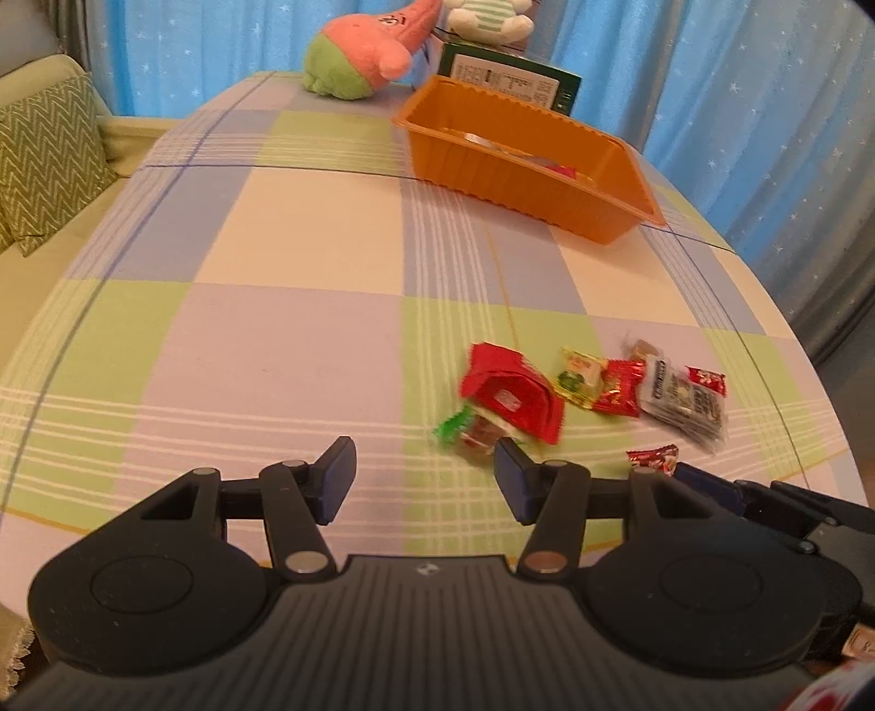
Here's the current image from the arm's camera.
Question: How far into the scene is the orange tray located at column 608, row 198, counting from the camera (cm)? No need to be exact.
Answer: That's 32 centimetres.

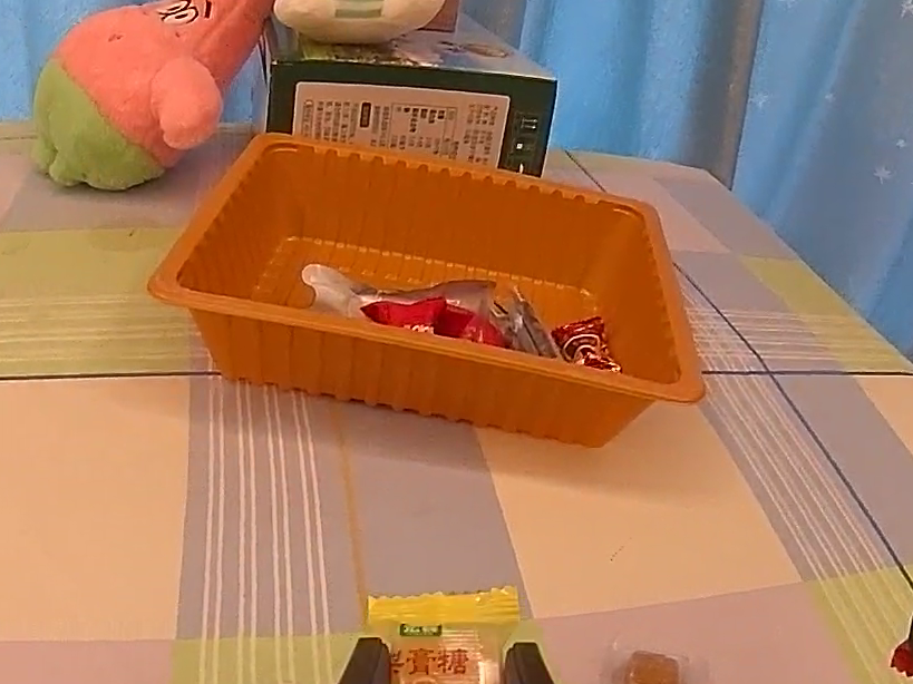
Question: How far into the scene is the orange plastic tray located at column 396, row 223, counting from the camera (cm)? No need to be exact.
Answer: That's 54 centimetres.

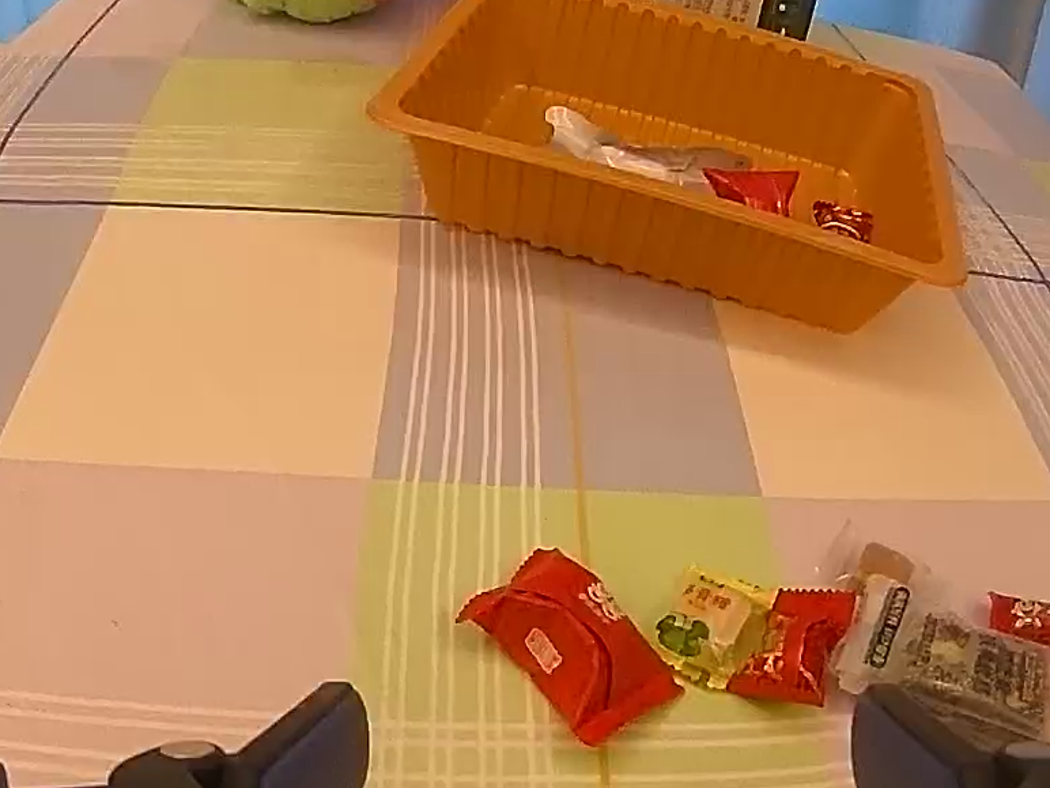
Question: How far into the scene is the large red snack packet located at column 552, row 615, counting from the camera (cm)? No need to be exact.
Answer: That's 30 centimetres.

